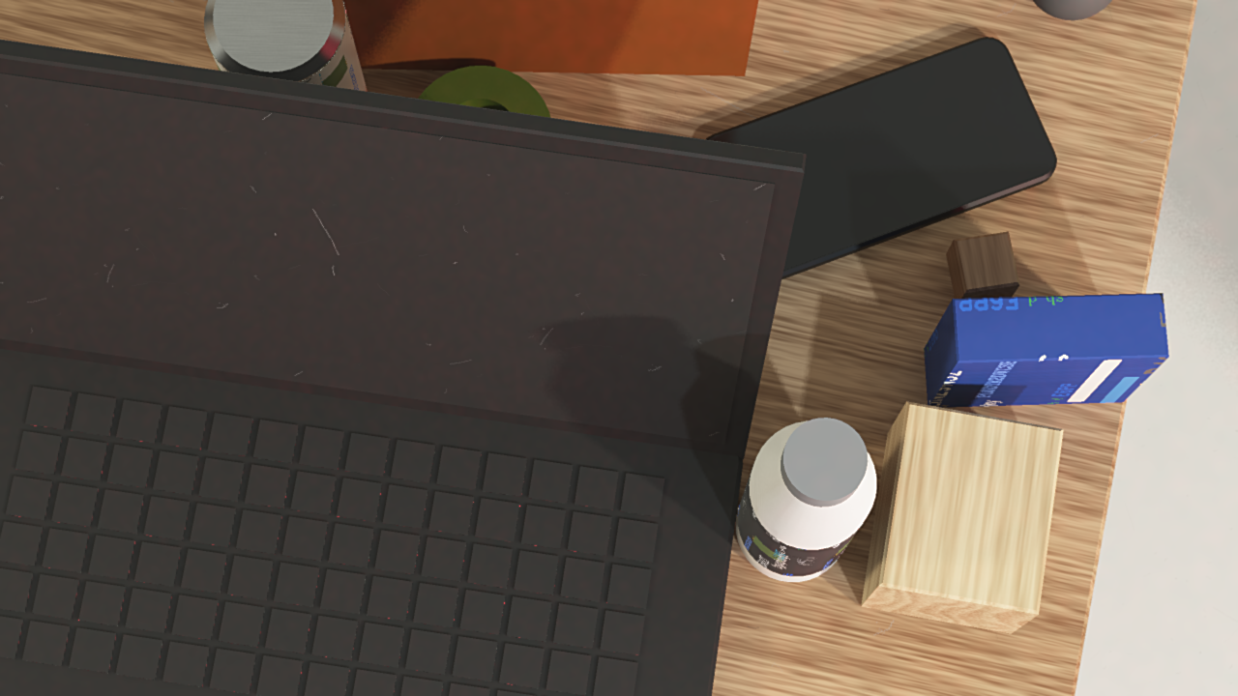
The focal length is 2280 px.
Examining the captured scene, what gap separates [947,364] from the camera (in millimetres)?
901

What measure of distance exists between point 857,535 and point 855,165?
0.519ft

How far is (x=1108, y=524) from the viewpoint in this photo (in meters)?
1.72

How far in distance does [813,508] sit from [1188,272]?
1.02m

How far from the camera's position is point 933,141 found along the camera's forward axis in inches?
38.41

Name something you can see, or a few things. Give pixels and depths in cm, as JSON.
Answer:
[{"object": "block", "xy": [983, 267], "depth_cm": 94.6}, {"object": "box", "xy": [1045, 349], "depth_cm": 87.9}]

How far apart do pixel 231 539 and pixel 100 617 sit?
0.06 m

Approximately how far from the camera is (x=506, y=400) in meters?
0.92

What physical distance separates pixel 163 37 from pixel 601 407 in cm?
25.9

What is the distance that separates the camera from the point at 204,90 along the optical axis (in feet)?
2.54

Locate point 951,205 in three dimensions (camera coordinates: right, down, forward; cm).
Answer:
(14.1, -6.1, 96.9)

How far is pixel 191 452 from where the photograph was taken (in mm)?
934

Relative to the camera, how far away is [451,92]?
96.7 centimetres

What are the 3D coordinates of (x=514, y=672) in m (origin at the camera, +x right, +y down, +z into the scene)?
(-0.042, 0.130, 0.913)

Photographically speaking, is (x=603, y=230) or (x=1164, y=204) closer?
(x=603, y=230)

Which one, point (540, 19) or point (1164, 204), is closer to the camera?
point (540, 19)

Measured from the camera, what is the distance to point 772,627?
93.2 centimetres

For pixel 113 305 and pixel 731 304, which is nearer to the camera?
pixel 731 304
